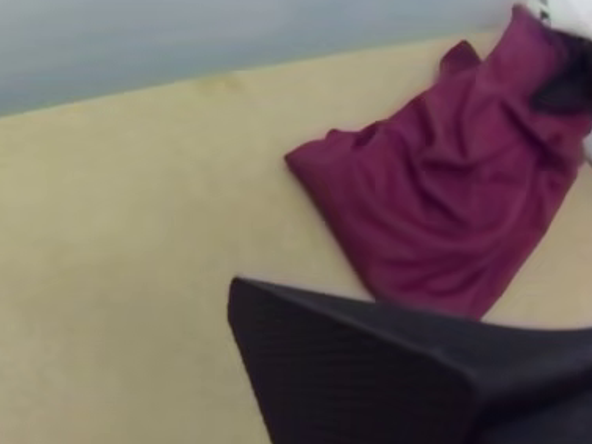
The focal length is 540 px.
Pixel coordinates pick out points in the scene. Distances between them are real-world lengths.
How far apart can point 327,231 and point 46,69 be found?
1.072 feet

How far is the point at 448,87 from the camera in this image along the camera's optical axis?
0.519 meters

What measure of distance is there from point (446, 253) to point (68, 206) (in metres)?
0.284

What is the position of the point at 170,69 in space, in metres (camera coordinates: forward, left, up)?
(0.590, 0.139, 0.174)

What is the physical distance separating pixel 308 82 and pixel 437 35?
1.517 ft

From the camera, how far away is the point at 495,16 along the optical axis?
91.8cm

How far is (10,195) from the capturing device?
12.87 inches

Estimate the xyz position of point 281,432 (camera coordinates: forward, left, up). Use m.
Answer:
(0.097, 0.000, -0.039)

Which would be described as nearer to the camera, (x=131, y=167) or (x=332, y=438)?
(x=332, y=438)

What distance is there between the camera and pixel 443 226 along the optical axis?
1.397 feet

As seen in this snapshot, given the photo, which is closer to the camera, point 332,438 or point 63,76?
point 332,438

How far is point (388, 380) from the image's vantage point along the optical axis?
0.234ft

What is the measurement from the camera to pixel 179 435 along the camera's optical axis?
0.286m

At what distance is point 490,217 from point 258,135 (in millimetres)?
214

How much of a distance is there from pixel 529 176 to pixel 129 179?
367 mm

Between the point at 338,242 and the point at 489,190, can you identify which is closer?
the point at 338,242

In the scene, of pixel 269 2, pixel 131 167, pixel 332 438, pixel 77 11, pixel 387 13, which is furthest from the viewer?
pixel 387 13

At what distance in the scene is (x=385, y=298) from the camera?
38.1cm

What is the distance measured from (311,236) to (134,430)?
0.603 ft

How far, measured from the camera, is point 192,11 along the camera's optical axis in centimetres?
53.9

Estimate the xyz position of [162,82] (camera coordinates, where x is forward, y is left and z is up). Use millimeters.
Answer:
(596, 151, 161)

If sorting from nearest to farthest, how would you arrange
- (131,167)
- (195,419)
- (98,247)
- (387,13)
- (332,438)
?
1. (332,438)
2. (195,419)
3. (98,247)
4. (131,167)
5. (387,13)

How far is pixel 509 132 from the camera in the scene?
51.3 cm
